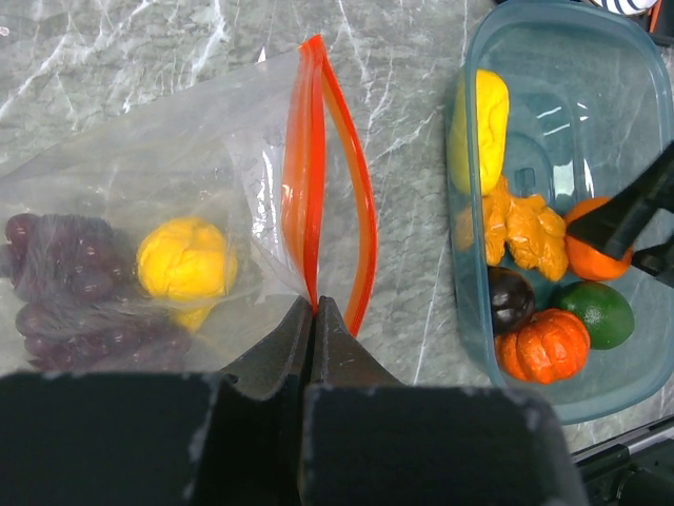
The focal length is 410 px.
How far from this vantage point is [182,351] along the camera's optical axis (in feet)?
0.98

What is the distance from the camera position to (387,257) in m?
0.38

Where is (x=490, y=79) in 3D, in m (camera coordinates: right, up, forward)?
(0.140, 0.159, 0.369)

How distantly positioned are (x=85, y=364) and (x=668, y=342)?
1.799 ft

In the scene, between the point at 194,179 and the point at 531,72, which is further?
the point at 531,72

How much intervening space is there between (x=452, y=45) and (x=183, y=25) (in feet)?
0.83

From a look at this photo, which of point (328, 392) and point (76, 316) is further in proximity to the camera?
point (76, 316)

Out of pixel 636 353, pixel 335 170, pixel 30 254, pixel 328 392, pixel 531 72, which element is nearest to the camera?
pixel 328 392

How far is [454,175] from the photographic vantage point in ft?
1.18

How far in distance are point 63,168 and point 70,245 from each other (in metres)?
0.06

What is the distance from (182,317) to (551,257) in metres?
0.34

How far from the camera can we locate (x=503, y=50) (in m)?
0.43

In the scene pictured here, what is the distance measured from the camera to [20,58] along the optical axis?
0.28 m

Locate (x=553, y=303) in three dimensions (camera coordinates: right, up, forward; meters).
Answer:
(0.227, -0.049, 0.426)

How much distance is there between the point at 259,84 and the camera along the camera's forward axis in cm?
33.3

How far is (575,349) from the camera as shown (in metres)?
0.36

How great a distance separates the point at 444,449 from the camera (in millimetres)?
30
